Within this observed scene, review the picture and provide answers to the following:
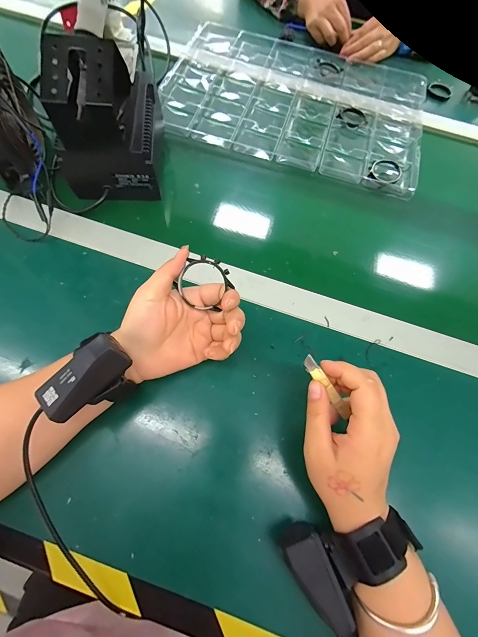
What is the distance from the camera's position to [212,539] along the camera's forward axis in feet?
0.843

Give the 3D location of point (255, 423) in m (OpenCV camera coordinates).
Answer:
(0.018, 0.109, 0.299)

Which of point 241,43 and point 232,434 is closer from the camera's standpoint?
point 232,434

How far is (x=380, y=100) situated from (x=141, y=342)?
602 millimetres

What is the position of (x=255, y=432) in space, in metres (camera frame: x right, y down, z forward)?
(0.017, 0.117, 0.296)

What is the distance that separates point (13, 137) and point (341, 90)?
0.535 metres

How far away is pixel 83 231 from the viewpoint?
0.370 m

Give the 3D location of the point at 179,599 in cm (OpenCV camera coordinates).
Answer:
(-5.0, 23.7, 24.2)

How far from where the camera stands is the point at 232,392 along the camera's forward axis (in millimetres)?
309

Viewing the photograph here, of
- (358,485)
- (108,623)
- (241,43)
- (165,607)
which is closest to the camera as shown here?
(358,485)

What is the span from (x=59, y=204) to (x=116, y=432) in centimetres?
30.9

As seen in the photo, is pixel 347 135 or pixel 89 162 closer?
pixel 89 162

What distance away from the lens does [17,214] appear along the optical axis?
1.287ft

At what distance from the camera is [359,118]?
1.646ft

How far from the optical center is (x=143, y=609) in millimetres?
237

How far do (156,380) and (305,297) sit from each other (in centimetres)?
19.9

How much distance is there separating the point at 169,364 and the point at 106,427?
8.7 cm

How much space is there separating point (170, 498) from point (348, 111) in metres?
0.633

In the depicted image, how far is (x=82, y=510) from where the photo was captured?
0.856 feet

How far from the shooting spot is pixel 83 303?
0.338 meters

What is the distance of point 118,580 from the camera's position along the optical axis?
24.0 cm

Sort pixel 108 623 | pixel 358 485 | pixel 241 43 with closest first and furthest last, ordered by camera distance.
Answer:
1. pixel 358 485
2. pixel 108 623
3. pixel 241 43

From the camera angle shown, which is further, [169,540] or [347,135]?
[347,135]
